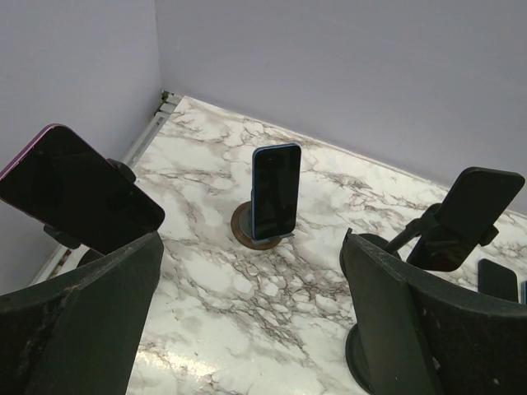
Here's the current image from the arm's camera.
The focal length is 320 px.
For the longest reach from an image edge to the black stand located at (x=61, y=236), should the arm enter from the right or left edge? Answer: right
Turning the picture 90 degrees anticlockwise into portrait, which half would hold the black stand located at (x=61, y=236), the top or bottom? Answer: bottom
